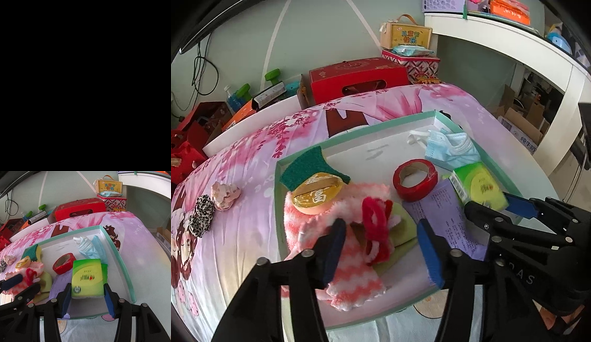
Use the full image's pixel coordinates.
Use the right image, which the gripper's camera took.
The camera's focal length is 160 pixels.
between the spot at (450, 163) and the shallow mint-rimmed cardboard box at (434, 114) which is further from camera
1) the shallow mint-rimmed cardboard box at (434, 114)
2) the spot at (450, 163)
1

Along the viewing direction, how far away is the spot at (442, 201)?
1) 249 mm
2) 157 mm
2

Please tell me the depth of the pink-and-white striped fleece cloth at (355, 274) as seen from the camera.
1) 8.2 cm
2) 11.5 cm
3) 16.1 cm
2

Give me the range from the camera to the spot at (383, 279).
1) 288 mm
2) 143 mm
2

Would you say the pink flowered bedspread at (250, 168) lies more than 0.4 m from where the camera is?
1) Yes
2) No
2

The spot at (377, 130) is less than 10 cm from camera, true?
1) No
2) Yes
1

